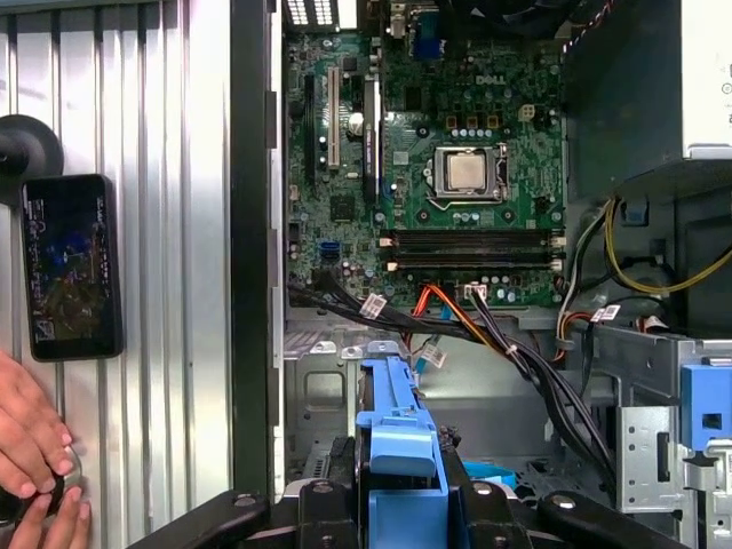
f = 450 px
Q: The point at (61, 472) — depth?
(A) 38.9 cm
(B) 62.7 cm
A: (A)
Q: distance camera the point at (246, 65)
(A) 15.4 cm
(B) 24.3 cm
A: (B)
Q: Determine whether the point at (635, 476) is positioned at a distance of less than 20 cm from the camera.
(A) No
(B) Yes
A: (A)
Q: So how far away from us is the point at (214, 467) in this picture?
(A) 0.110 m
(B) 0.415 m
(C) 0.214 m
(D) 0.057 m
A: (B)
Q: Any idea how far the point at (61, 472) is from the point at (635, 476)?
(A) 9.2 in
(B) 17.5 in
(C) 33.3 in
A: (B)
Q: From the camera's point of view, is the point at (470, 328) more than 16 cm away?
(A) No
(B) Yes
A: (B)
